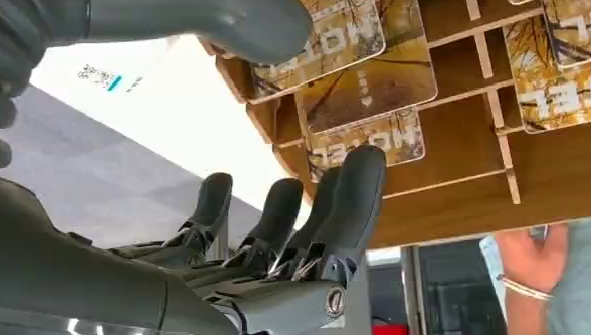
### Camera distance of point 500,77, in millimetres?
Close to 176 mm.

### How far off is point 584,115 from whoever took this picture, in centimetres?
16.1 cm or so.

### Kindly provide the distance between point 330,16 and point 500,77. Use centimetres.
About 7.4 cm, straight-line.

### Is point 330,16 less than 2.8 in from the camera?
no

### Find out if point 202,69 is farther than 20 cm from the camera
yes

